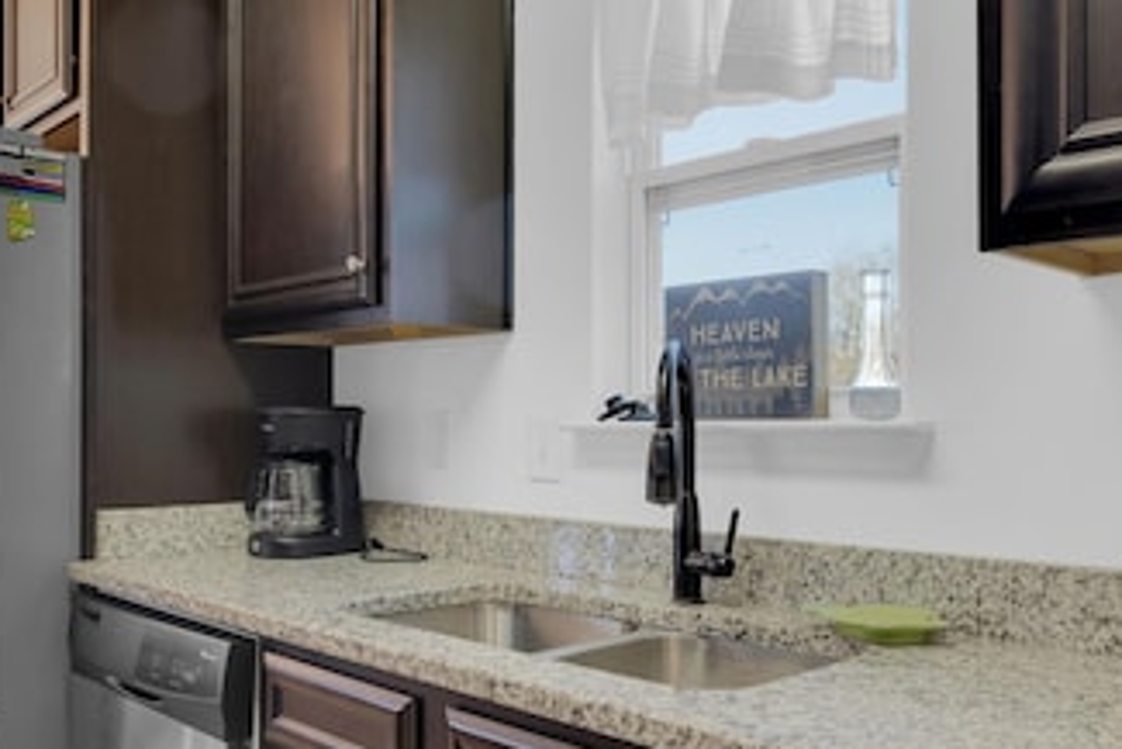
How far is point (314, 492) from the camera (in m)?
2.381
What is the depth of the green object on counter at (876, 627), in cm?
144.7
